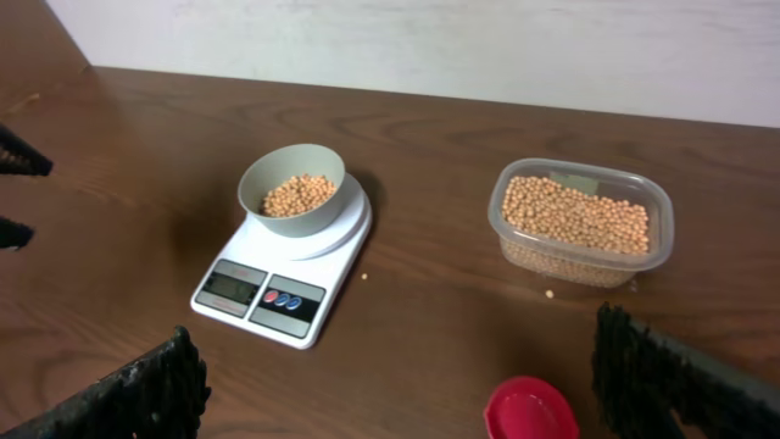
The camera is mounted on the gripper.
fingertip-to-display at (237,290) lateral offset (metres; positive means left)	0.16
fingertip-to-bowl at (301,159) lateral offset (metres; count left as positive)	0.10
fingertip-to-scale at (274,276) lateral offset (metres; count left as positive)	0.12
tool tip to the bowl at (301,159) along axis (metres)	0.39
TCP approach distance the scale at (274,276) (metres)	0.29
